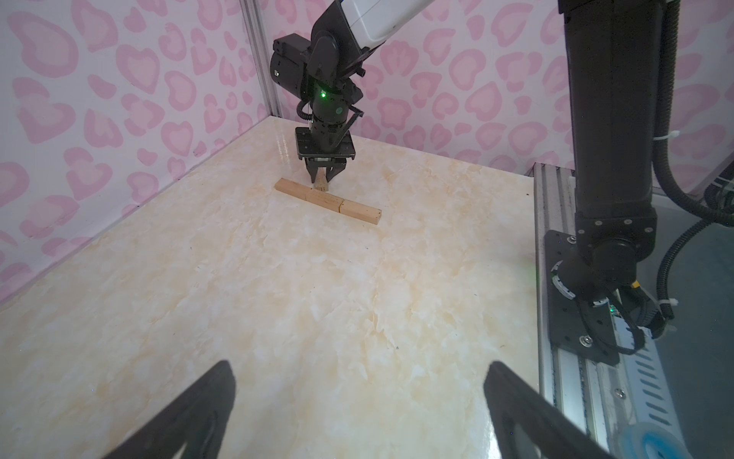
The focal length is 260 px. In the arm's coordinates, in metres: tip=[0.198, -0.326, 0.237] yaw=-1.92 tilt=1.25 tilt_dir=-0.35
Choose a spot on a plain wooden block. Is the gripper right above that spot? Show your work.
Plain wooden block: pixel (368, 214)
Spot straight below the gripper: (361, 453)
Offset right in the picture ≈ 0.015 m
Offset up in the picture ≈ 0.314 m
Picture right, in the arm's axes = (cos(yaw), sin(yaw)) = (cos(-1.92), sin(-1.92)) = (-0.342, -0.940)
Picture up, in the arm's axes = (-sin(yaw), cos(yaw)) = (0.940, -0.342)
Move = offset right · picture right + offset up · picture up = 0.015 · (-0.342, -0.940) + 0.314 · (0.940, -0.342) = (0.290, -0.121) m
Target = tip + move = (0.198, -0.326) + (0.290, -0.121) = (0.488, -0.447) m
Distance to move = √(0.290² + (-0.121)²) = 0.314 m
Lined up (within 0.02 m)? 0.314 ≥ 0.02, so no
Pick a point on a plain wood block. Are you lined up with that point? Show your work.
Plain wood block: pixel (319, 198)
Spot straight below the gripper: (361, 453)
Offset right in the picture ≈ -0.077 m
Offset up in the picture ≈ 0.357 m
Picture right, in the arm's axes = (cos(yaw), sin(yaw)) = (cos(-1.92), sin(-1.92)) = (-0.342, -0.940)
Picture up, in the arm's axes = (-sin(yaw), cos(yaw)) = (0.940, -0.342)
Move = offset right · picture right + offset up · picture up = -0.077 · (-0.342, -0.940) + 0.357 · (0.940, -0.342) = (0.362, -0.050) m
Target = tip + move = (0.198, -0.326) + (0.362, -0.050) = (0.560, -0.376) m
Distance to move = √(0.362² + (-0.050)²) = 0.365 m
Lined up (within 0.02 m)? 0.365 ≥ 0.02, so no
